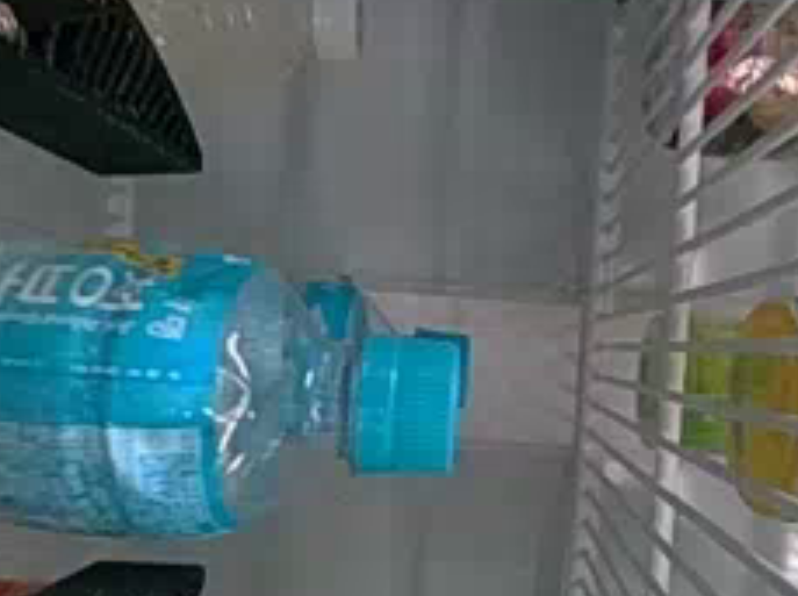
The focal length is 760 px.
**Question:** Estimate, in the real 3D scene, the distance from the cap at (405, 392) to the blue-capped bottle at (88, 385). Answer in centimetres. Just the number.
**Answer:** 6.2

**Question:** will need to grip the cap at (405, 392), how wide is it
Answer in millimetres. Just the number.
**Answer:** 22

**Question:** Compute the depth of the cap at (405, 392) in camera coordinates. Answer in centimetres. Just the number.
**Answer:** 16.3

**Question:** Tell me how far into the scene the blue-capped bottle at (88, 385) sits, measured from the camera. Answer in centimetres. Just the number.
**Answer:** 14.0

